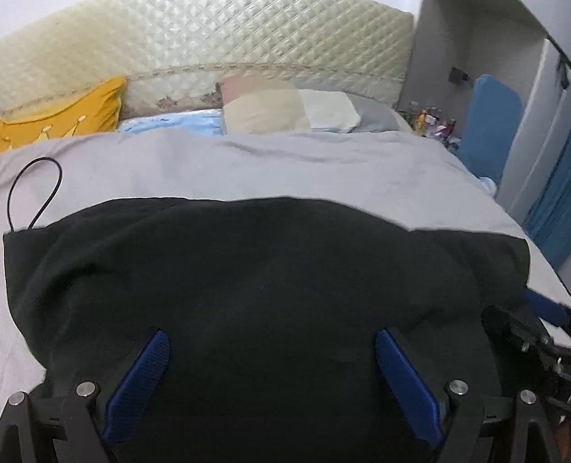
Input: How far apart, point to point, are the spot at (490, 126) and the yellow cushion at (65, 117), in millimeters? A rough figure will do. Leave out the unit.
Output: 1454
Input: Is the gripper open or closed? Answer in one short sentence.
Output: The gripper's jaws can't be seen clearly enough to tell whether it is open or closed.
Input: How big is the depth gap between the point at (452, 49) and the spot at (490, 126), in millimeters? A rough figure will do. Leave out the unit.
Output: 184
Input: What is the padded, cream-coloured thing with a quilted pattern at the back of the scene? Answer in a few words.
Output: The headboard of a bed
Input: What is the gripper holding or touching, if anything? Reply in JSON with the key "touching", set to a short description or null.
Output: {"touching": "black fabric"}
Input: The point at (457, 143) or the yellow cushion at (65, 117), which one's closer?
Output: yellow cushion at (65, 117)
Input: Find out if the quilted cream headboard at (205, 31) is farther than 1300 mm from the camera
(yes/no)
Output: no
